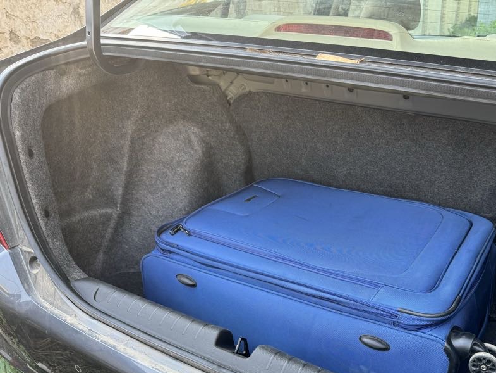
### From this vantage point, how far off is the blue suitcase near (335, 280)? [m] Leave out the unit.
1.67

### I need the width of the blue suitcase near (335, 280). [m] Leave out the unit.
0.42

### What is the real-world size of the blue suitcase near (335, 280) at its longest? [m] Leave out the unit.
0.79

### Work out how far the suitcase zipper near (320, 291) is from the camera's viewpoint. [m] Leave out the unit.
1.66

